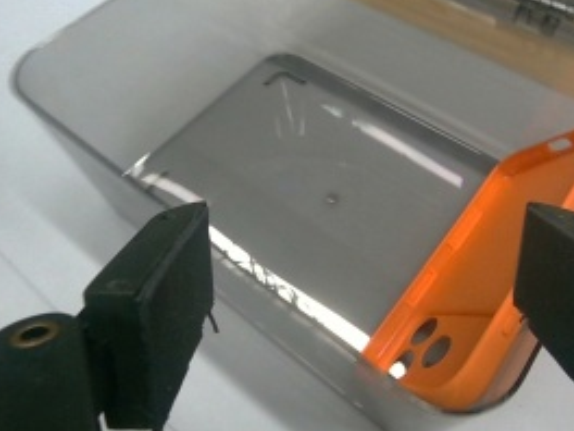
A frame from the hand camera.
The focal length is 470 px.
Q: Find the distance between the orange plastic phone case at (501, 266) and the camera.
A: The camera is 20.5 cm from the orange plastic phone case at (501, 266).
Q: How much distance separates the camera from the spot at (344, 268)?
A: Around 25.0 cm.
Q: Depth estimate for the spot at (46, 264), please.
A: 27.3 cm or so.
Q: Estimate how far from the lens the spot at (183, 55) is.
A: Around 28.1 cm.
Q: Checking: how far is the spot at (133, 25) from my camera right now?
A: That's 24.3 cm.
